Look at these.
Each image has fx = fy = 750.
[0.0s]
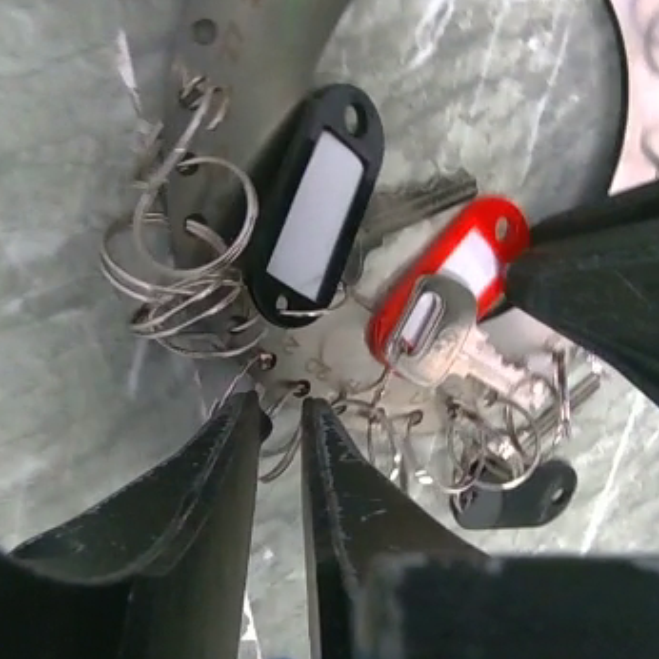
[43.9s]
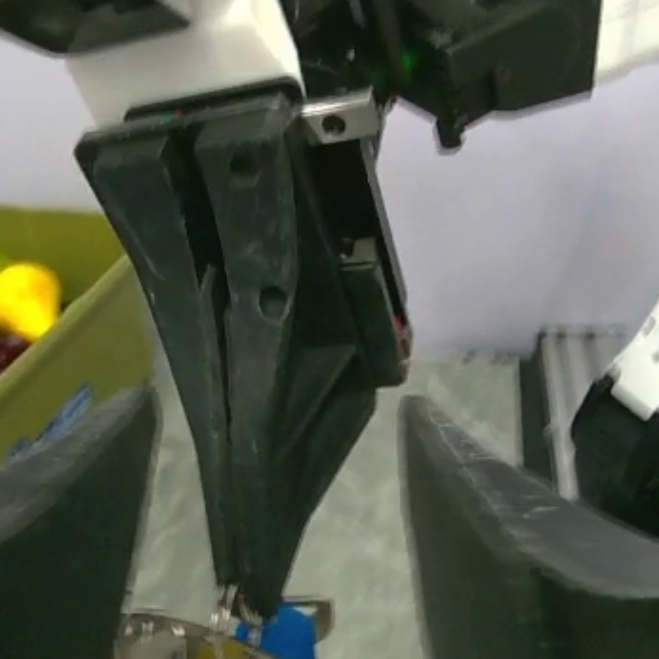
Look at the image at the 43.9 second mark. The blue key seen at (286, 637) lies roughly 77 mm from the fingertips.
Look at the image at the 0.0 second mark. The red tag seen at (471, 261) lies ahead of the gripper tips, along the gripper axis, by 38 mm.
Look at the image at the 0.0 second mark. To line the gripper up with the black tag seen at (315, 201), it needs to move 7 mm to the right.
